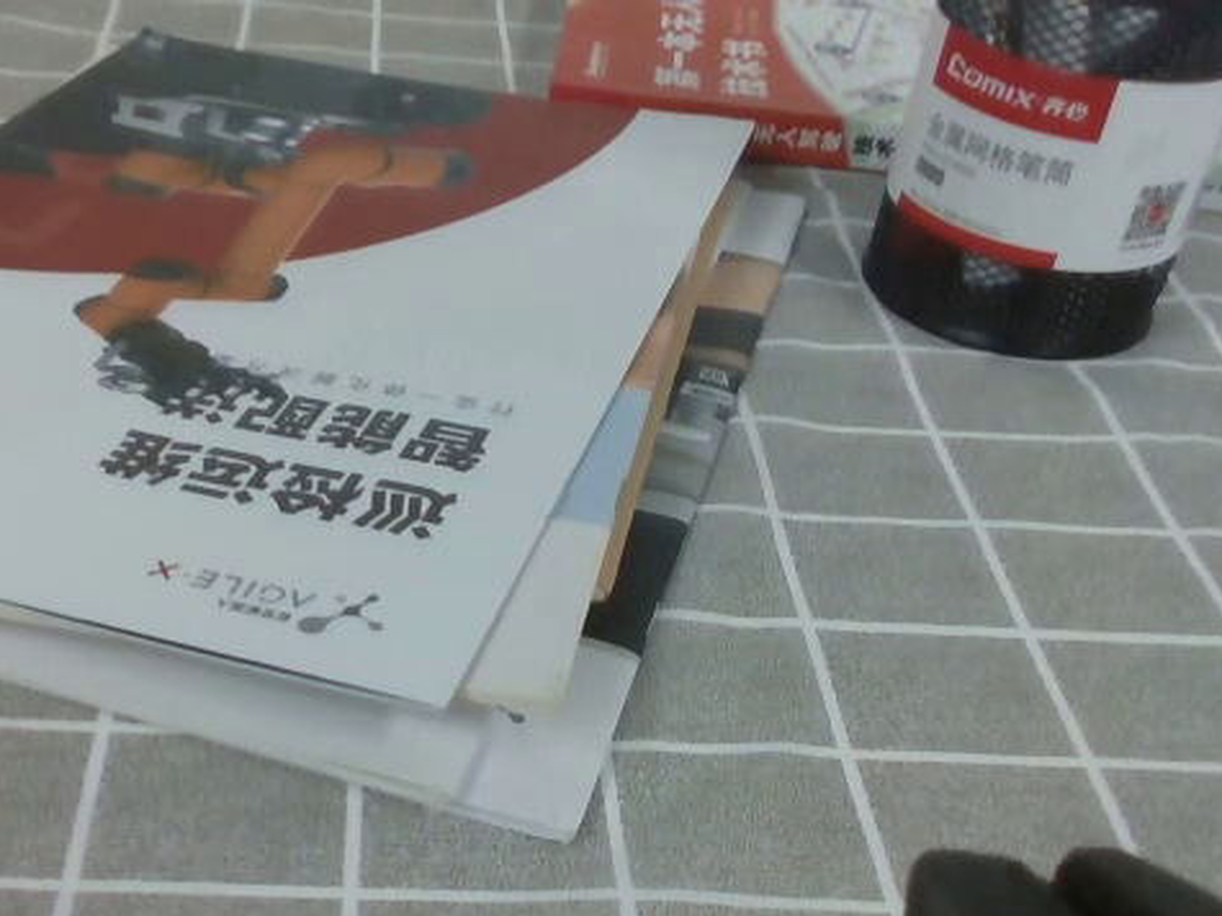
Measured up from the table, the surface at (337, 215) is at 0.6 inches.
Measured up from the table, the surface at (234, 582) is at 0.7 inches.
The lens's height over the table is 8.5 inches.
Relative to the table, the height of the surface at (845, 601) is 0.0 inches.
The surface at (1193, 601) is 0.0 inches above the table.
